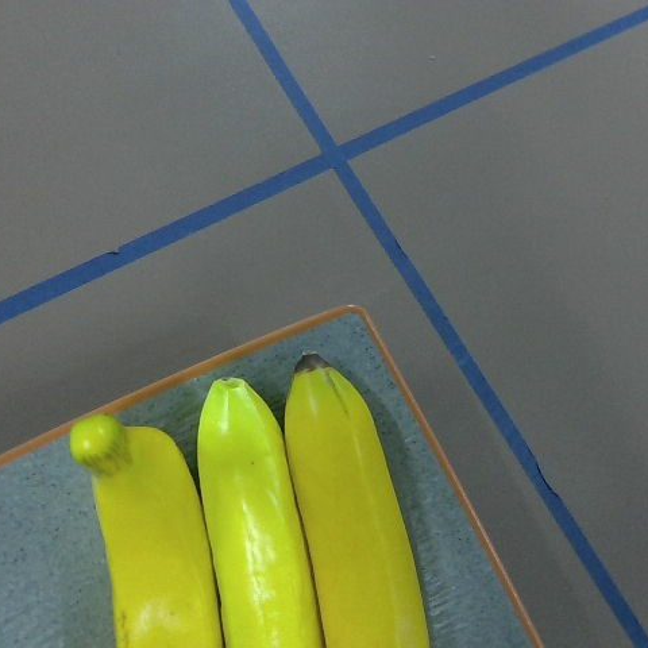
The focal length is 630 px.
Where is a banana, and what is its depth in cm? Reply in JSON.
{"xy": [147, 505], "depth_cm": 21.3}
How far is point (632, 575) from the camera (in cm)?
34.8
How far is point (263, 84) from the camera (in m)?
0.364
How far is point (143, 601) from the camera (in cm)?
21.4
